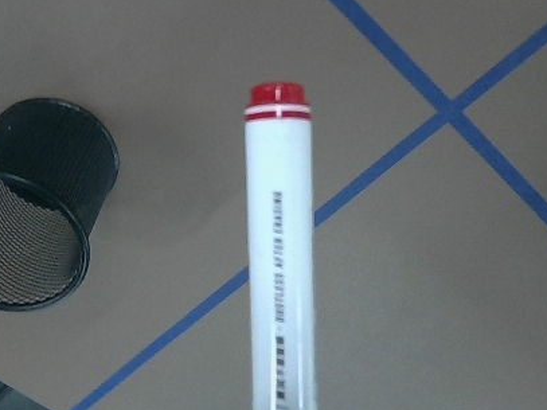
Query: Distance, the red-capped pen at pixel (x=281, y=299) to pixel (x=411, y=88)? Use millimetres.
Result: 276 millimetres
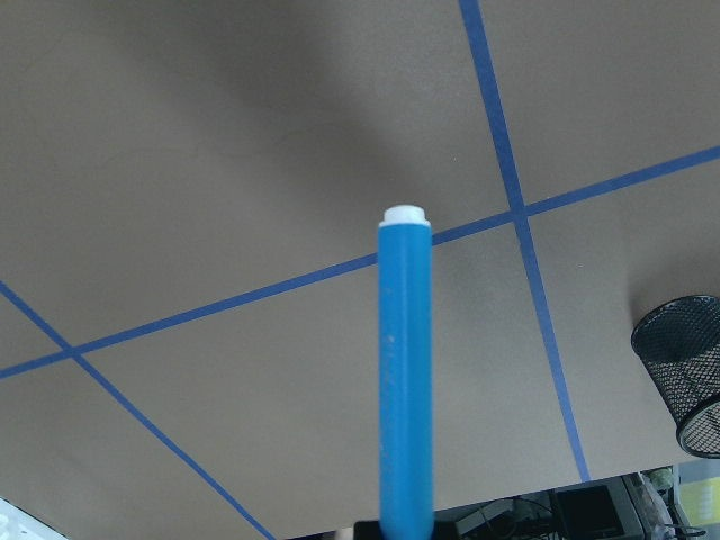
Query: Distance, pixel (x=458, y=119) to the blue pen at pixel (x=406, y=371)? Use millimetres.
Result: 242 millimetres
